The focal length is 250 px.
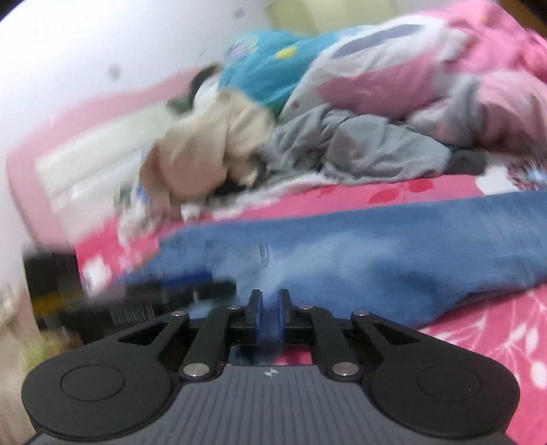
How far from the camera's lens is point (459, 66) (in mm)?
356

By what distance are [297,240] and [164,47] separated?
1475 millimetres

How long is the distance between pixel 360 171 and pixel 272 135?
21.9 centimetres

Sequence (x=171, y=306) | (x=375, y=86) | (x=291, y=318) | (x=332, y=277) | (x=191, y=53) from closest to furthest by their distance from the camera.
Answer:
(x=291, y=318) < (x=171, y=306) < (x=332, y=277) < (x=375, y=86) < (x=191, y=53)

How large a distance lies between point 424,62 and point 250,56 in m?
0.464

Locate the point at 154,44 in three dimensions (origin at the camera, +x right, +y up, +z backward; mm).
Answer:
(-664, 1081, -1031)

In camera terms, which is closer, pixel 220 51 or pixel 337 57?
pixel 337 57

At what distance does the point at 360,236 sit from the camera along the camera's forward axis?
28.2 cm

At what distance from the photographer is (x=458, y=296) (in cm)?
15.2

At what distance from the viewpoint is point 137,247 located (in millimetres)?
552

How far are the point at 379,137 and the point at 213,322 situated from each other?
0.446 metres

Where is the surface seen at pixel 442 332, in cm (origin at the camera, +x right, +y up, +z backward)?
(12.8, -7.3, -15.0)

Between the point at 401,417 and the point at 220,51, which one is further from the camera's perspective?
the point at 220,51

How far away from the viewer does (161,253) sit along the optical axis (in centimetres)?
37.1

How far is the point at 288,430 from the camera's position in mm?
39

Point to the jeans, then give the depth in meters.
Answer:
(376, 246), 0.253 meters

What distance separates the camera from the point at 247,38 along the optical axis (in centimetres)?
61.8

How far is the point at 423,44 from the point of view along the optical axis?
1.165ft
